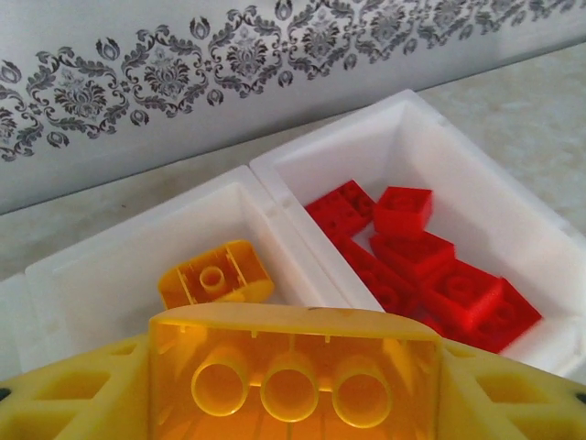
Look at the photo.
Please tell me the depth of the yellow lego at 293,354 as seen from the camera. About 0.07 meters.
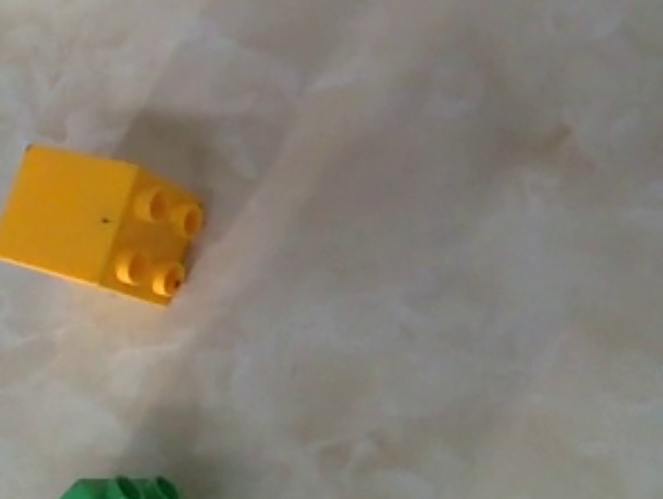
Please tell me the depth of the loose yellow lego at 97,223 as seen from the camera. About 0.22 meters.
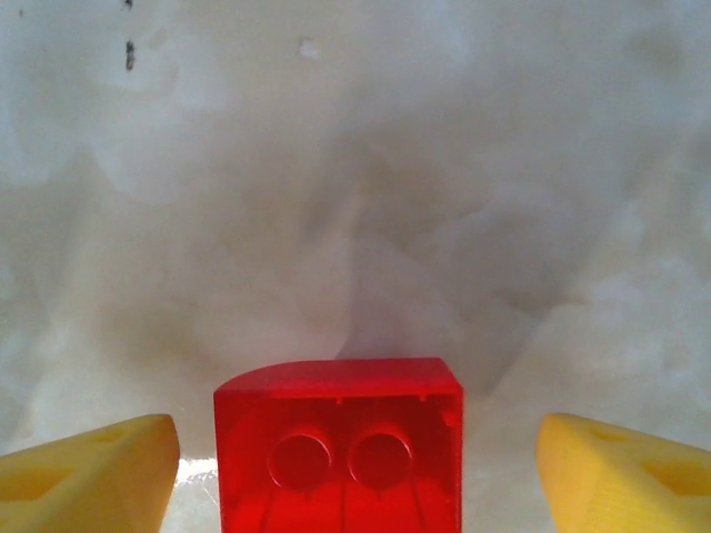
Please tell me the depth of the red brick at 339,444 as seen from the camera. About 0.09 meters.
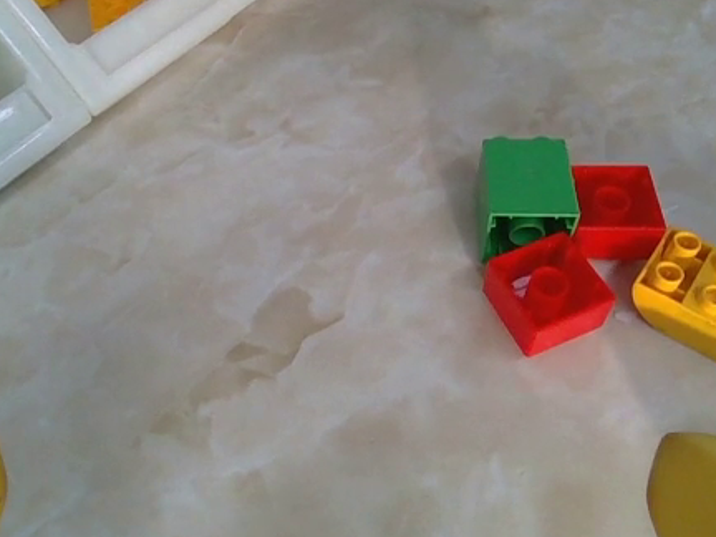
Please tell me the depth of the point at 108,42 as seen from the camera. About 0.29 meters.
